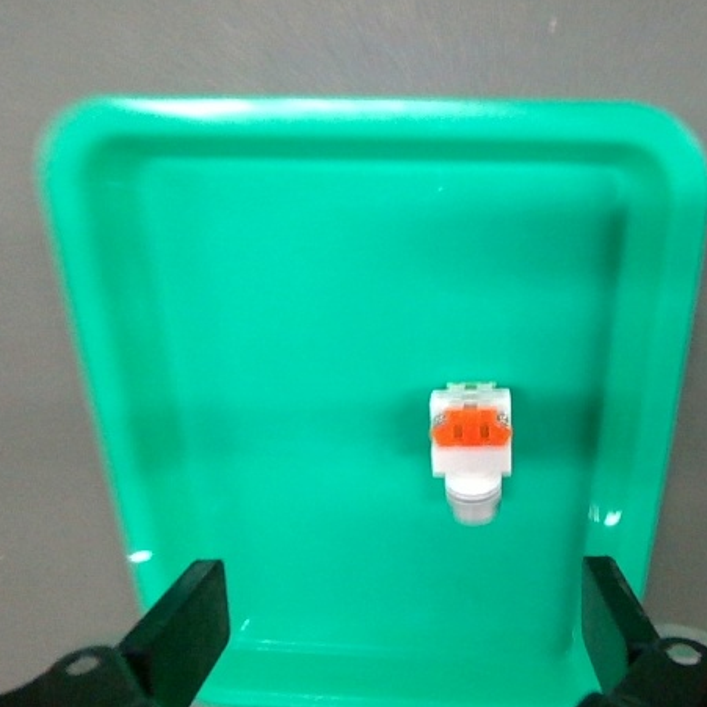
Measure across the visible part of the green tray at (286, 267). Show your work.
Physical span ~ 26.3 cm
Edges: (93, 408), (675, 415)
Span in pixels = sqrt((675 - 93)**2 + (415 - 408)**2) = 582 px
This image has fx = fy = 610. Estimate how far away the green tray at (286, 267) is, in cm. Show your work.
Depth = focal length * physical span / span in pixels = 610 * 26.3 / 582 = 27.6 cm
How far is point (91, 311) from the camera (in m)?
0.26
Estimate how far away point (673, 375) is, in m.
0.26
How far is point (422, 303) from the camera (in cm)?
28.0
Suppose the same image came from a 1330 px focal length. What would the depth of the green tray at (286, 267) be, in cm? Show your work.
Depth = focal length * physical span / span in pixels = 1330 * 26.3 / 582 = 60.1 cm
